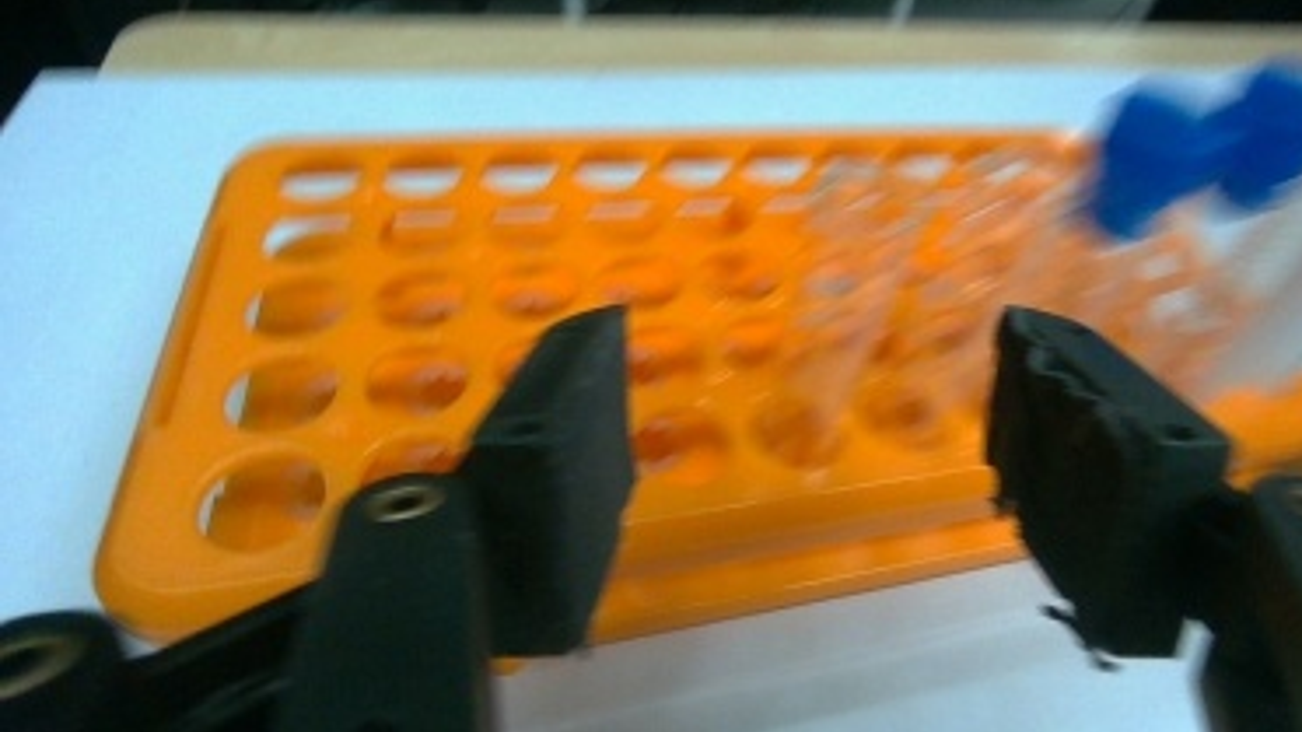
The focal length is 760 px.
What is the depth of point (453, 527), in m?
0.07
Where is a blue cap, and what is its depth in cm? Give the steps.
Position in the image: (1160, 155)
Opposite edges: (1100, 145), (1194, 192)
Apparent span = √((1194 - 1100)² + (192 - 145)²) = 105 px
Physical span ≈ 1.4 cm
Depth = focal length · physical span / apparent span = 760 · 1.4 / 105 = 10.1 cm
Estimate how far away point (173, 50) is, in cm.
32.7
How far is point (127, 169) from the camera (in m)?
0.24
